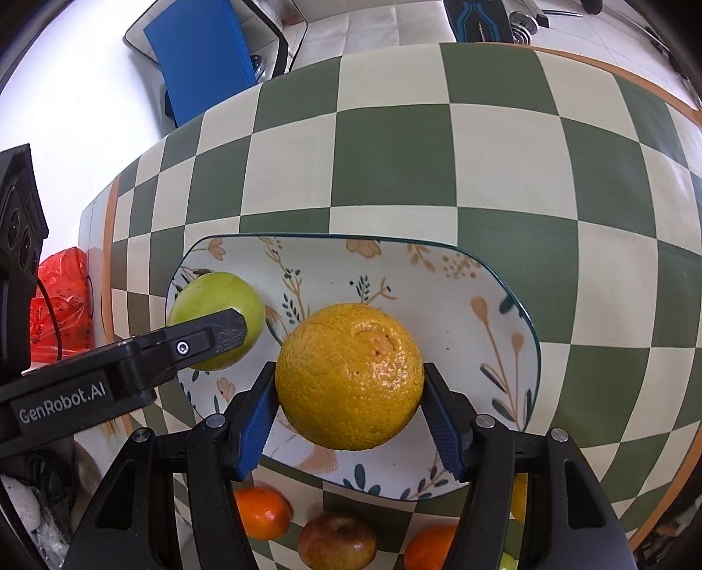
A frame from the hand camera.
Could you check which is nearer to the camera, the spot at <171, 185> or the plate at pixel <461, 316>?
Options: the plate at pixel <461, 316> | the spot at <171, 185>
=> the plate at pixel <461, 316>
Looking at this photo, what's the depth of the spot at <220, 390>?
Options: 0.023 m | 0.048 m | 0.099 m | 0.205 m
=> 0.205 m
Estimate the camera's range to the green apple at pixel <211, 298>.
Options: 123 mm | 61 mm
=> 123 mm
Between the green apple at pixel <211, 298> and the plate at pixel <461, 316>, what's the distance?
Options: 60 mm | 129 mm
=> 129 mm
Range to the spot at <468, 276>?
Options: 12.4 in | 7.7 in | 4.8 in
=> 4.8 in
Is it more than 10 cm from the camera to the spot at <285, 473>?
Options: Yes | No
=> Yes
